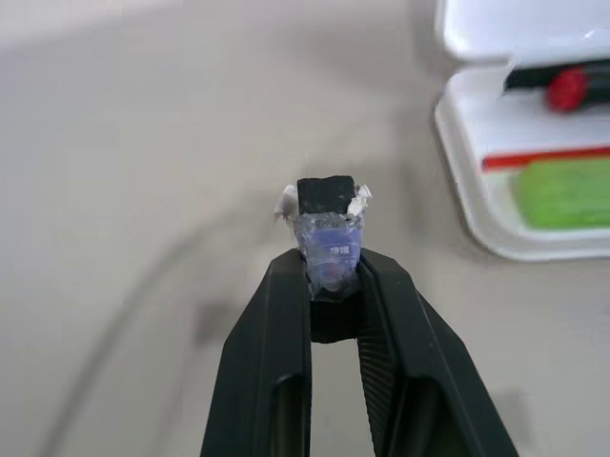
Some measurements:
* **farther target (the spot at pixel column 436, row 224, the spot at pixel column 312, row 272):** the spot at pixel column 436, row 224
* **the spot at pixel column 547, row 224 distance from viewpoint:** 14 cm
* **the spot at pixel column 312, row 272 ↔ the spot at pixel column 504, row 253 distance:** 10 cm
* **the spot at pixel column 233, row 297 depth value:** 15 cm
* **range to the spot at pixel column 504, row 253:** 15 cm
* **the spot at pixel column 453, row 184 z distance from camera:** 17 cm
